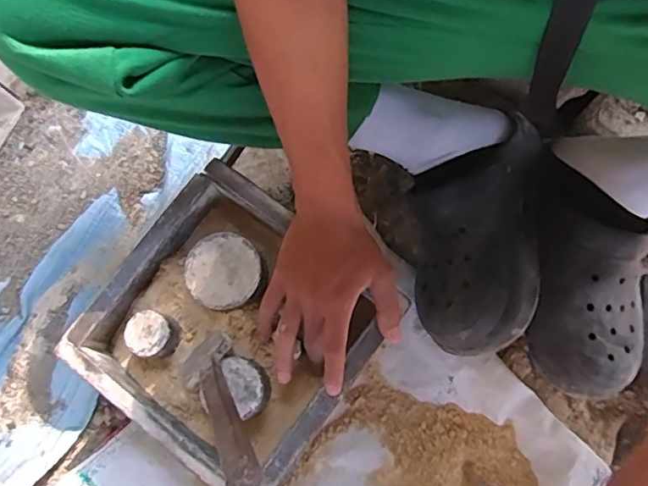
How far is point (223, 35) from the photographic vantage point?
16.53 inches

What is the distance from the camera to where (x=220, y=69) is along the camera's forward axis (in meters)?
0.449

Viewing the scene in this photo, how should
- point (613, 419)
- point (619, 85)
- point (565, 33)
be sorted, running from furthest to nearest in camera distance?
point (613, 419) > point (619, 85) > point (565, 33)

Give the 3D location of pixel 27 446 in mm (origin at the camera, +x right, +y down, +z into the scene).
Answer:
(-324, 222, 600)

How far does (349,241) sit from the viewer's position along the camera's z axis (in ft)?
1.564

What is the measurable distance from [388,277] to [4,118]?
0.507 meters

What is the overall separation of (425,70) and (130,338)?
0.359m

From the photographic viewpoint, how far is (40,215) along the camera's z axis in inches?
25.55

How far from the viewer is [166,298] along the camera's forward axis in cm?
54.2

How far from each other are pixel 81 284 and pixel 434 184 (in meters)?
0.415

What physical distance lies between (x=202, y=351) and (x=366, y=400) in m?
0.199

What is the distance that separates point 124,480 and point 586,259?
52.7 centimetres

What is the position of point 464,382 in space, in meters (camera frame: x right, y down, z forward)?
(0.147, 0.146, 0.578)

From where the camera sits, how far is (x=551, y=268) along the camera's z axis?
54.1 centimetres

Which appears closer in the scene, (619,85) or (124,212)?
(619,85)

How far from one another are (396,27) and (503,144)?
0.196 meters

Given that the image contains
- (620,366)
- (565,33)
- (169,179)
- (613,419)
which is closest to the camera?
(565,33)

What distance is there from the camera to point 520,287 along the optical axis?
50.9 centimetres

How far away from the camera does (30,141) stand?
67.1 centimetres

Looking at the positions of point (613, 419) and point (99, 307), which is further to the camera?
point (613, 419)

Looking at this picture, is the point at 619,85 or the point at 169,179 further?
the point at 169,179

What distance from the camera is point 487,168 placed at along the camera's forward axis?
1.774ft

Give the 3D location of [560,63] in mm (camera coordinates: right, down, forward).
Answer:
(170, -129, 397)
